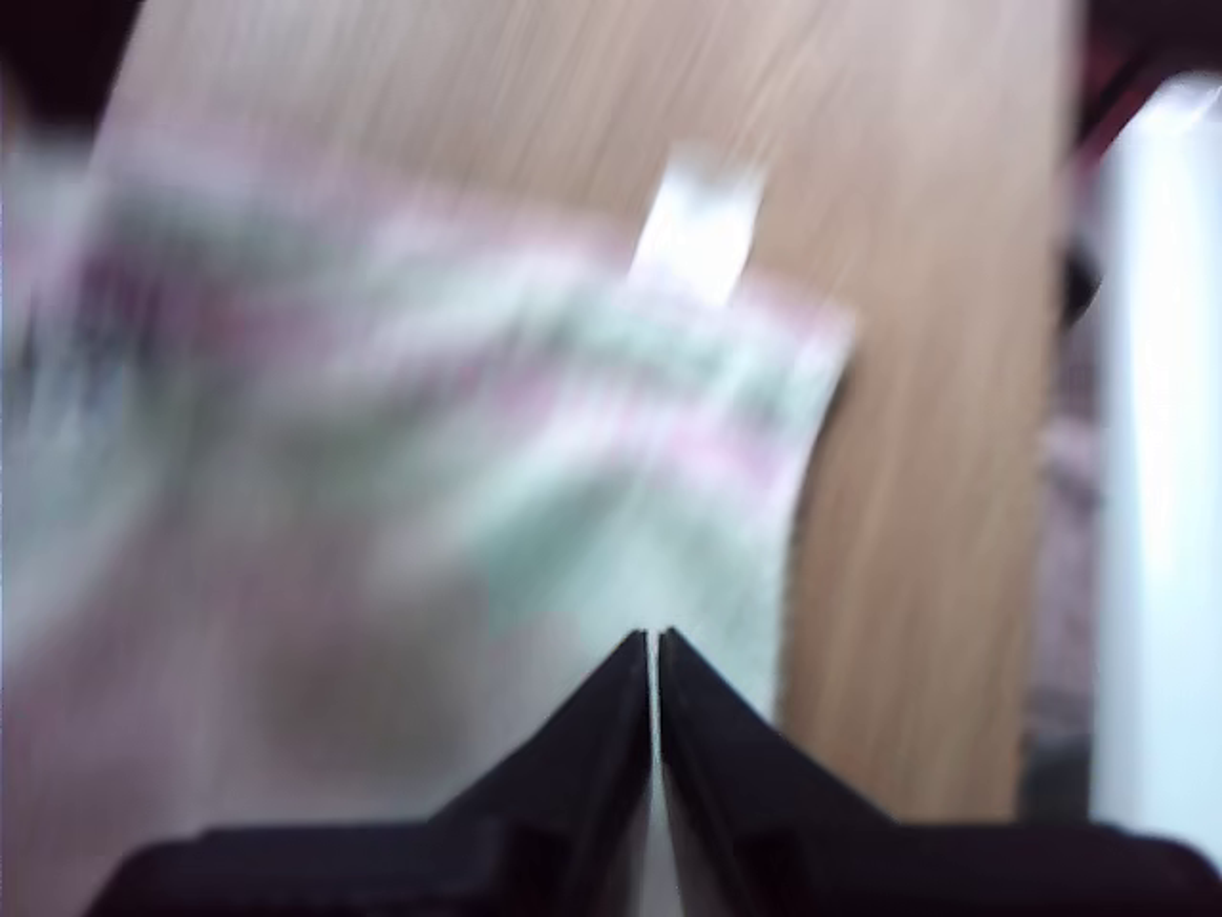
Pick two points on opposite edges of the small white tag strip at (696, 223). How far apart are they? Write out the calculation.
True size ≈ 3.1 cm
Edge pixels: (651, 209), (751, 242)
Apparent size = √((751 - 651)² + (242 - 209)²) = 105 px
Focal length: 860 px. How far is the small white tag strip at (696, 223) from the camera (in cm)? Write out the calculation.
Depth = focal length · true size / apparent size = 860 · 3.1 / 105 = 25.4 cm
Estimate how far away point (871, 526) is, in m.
0.220
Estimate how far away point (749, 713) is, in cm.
10.2
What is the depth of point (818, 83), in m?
0.292
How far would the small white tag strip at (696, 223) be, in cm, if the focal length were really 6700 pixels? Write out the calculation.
Depth = focal length · true size / apparent size = 6700 · 3.1 / 105 = 197.8 cm
